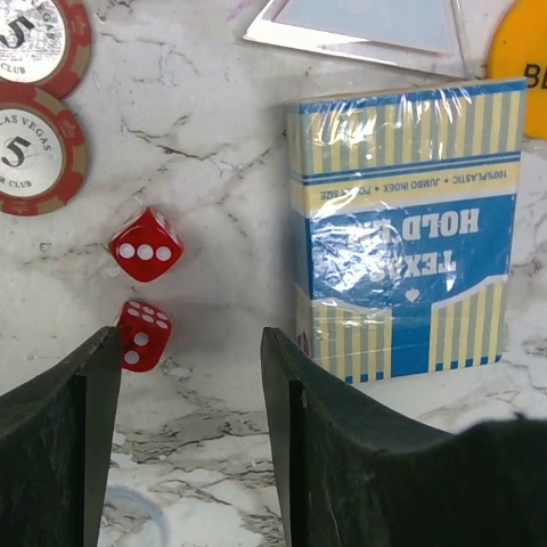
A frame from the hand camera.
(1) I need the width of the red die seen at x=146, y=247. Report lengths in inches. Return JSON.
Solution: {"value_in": 0.8}
